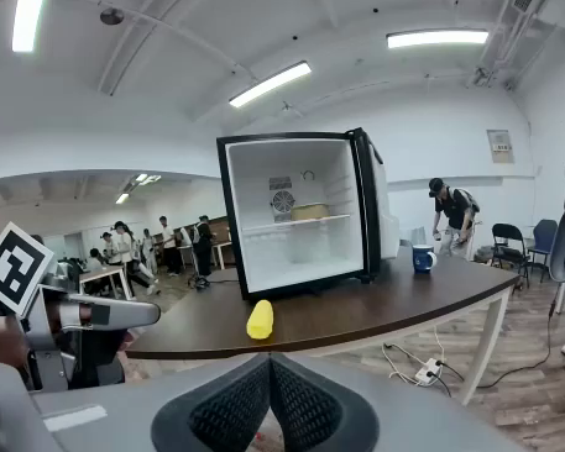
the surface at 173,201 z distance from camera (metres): 4.806
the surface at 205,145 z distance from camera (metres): 3.670
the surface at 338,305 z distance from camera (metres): 0.453
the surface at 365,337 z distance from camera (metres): 0.329
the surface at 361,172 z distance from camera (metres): 0.573
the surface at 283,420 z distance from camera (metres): 0.070
